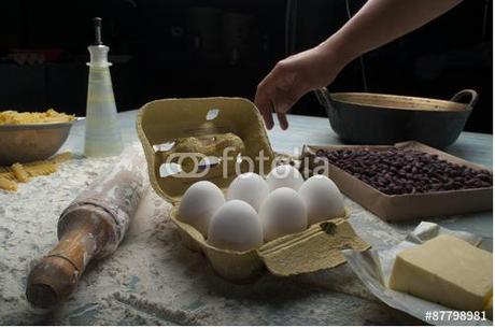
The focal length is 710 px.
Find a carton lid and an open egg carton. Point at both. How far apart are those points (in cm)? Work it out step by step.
Carton lid: at (200, 138), depth ≈ 75.6 cm
Open egg carton: at (240, 145), depth ≈ 75.7 cm
Difference across the image ≈ 4.3 cm
Depth difference = 75.7 - 75.6 = 0.1 cm
Distance = √(difference across the image² + depth difference²) = √(4.3² + 0.1²) = 4.3 cm
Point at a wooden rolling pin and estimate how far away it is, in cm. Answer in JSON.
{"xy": [88, 229], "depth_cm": 59.7}
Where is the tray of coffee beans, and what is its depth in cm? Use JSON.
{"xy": [402, 179], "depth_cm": 75.2}
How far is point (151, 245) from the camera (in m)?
0.650
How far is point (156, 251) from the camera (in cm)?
64.0
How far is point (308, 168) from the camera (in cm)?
82.1
